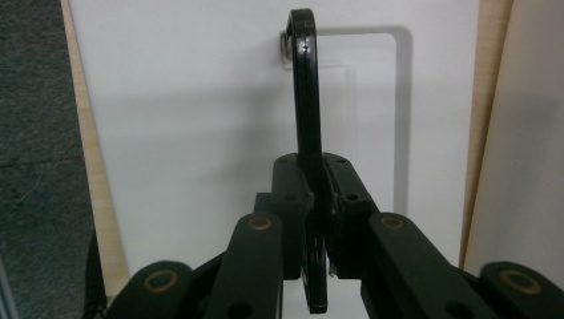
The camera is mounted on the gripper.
- Is the gap between the camera and the point at <398, 197> smaller than 7 centimetres? True or false?
- False.
- Work out which of the thin black handle at <303, 100> and the point at <160, 197> is closer to the camera. Write "unknown" for anything that's not in the picture.
- The thin black handle at <303, 100>.
- How far is the point at <431, 55> from me, looking through this camera?
- 14.2 centimetres.
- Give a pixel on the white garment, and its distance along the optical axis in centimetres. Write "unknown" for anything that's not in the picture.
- unknown
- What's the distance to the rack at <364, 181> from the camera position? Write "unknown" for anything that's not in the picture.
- unknown
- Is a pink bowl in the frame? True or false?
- False.
